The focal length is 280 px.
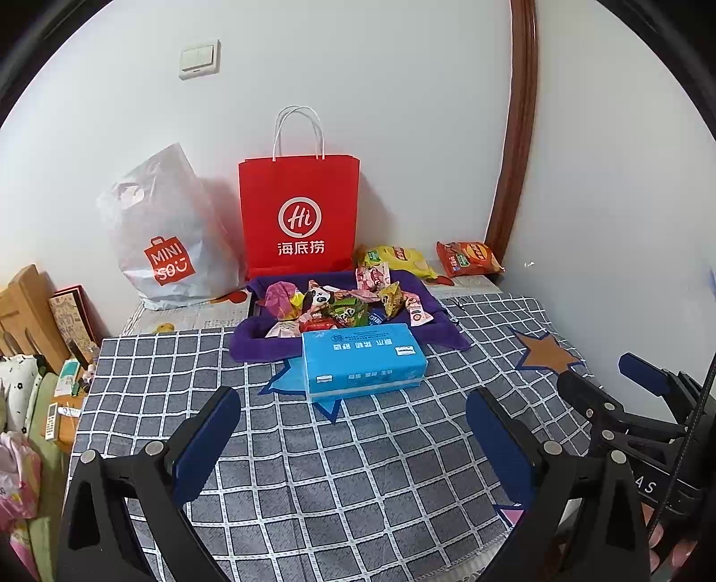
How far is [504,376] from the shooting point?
0.382 meters

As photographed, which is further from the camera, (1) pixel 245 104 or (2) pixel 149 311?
(2) pixel 149 311

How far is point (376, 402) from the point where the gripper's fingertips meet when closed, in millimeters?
239

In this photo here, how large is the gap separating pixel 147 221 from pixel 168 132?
0.724 feet

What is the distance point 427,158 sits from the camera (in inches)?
23.28

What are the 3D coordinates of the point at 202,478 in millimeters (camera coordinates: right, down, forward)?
(-50, 56, 69)

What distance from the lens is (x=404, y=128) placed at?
531 millimetres

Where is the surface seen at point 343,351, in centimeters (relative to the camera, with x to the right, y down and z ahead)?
(-1.2, 5.0, 34.9)

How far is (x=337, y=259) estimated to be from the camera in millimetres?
576

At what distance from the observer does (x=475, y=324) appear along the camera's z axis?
501 millimetres

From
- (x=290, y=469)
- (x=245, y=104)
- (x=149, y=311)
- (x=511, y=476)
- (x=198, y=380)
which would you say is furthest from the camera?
(x=149, y=311)

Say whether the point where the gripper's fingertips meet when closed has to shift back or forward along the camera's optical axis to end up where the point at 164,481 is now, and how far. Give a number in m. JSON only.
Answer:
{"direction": "back", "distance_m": 0.080}

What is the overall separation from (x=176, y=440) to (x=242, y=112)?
0.597 metres

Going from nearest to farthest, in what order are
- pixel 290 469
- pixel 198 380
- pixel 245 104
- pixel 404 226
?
pixel 290 469
pixel 198 380
pixel 245 104
pixel 404 226

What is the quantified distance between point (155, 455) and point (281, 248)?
0.517 metres

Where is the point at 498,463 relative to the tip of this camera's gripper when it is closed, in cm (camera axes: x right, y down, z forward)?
(5.0, 1.8, -5.5)

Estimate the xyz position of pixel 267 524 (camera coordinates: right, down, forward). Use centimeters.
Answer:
(-8.5, 21.2, 20.4)

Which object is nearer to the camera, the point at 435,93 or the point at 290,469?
the point at 290,469

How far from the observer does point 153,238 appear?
39.9 centimetres

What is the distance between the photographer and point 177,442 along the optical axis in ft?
0.220

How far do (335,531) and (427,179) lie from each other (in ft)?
2.376

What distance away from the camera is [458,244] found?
0.730 m

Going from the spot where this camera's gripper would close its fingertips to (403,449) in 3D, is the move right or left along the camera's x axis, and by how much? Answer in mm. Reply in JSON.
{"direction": "right", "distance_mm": 59}

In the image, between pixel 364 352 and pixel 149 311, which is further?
pixel 149 311

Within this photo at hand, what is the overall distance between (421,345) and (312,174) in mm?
367

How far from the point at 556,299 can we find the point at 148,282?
958 millimetres

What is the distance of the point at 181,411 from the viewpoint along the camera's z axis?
0.302 m
